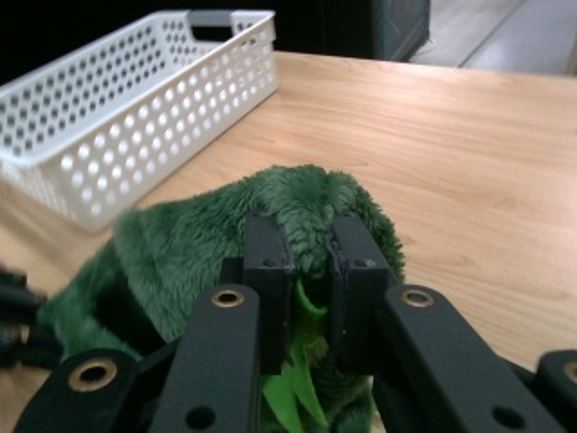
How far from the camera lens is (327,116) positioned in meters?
0.394

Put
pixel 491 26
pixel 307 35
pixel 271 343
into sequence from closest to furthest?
1. pixel 271 343
2. pixel 307 35
3. pixel 491 26

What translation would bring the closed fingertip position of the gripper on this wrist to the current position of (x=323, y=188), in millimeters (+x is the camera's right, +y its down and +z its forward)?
(7, -14, 1)

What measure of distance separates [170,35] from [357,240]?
52.5 cm

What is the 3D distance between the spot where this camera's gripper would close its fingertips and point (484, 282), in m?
0.160

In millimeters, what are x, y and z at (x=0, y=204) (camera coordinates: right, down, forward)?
(-296, -12, 386)

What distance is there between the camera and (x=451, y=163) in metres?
0.308

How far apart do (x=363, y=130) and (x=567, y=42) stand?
73.57 inches

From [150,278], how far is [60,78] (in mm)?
431

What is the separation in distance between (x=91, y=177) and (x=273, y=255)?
10.49 inches

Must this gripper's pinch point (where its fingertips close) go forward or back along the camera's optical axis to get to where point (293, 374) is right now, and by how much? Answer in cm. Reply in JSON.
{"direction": "back", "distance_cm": 2.3}

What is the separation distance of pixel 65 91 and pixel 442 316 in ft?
1.651

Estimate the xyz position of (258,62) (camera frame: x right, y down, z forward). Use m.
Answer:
(-0.032, -0.163, 0.413)

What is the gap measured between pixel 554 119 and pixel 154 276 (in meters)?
0.343

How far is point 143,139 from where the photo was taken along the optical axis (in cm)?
32.6

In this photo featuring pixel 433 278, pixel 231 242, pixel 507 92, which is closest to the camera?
pixel 231 242

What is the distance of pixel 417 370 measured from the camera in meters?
0.058

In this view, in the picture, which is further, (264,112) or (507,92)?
(264,112)

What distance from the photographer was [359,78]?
0.443 m

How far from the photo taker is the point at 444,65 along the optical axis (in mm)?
1759

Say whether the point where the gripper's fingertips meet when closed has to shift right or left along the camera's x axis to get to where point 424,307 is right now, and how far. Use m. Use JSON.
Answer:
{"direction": "right", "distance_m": 0.021}

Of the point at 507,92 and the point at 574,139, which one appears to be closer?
the point at 574,139

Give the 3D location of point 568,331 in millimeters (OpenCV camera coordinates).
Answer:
(138, 56, 199)

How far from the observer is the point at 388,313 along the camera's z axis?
0.069 metres

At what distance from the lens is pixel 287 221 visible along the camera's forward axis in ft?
0.313

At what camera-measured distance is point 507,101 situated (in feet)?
1.171

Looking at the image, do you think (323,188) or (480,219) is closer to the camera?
(323,188)
